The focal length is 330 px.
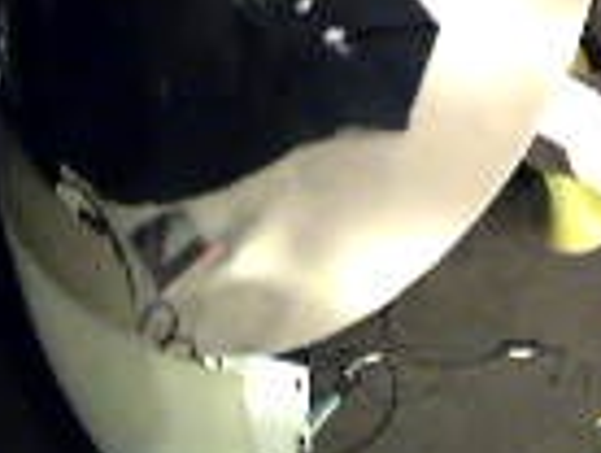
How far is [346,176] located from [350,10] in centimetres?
13.0

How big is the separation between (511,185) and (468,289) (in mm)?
418

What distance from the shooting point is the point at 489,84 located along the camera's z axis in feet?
0.768

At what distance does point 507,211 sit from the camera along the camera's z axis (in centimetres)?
99.9

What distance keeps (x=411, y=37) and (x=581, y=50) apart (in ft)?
1.486

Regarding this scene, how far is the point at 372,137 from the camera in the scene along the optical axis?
275 mm

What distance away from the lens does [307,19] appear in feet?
0.826

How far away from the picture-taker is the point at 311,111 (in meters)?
0.274

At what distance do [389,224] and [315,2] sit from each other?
18.9 centimetres

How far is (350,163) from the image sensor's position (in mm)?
288

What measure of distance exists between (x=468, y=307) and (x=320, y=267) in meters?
1.040

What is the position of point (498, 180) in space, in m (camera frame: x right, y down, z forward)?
(0.168, -0.035, 0.265)

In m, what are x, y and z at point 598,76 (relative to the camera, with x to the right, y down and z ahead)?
(0.465, -0.242, 0.357)

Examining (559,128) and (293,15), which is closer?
(293,15)

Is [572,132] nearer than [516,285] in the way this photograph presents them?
Yes

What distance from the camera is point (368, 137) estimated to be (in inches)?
10.88

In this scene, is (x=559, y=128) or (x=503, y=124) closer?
(x=503, y=124)

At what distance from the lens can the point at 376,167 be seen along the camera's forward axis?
0.932ft

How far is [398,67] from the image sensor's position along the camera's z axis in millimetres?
245

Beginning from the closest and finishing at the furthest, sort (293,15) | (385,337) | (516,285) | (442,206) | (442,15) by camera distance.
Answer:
(442,15) → (293,15) → (442,206) → (516,285) → (385,337)

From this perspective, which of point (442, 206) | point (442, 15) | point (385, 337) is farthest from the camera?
point (385, 337)

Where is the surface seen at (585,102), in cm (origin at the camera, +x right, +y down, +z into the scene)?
(32.0, -13.9, 27.5)

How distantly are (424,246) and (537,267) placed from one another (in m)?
1.051
